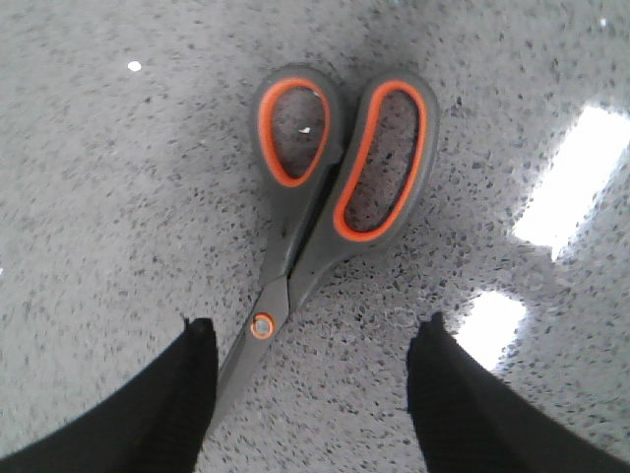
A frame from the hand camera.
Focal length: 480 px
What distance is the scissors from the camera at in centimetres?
20.1

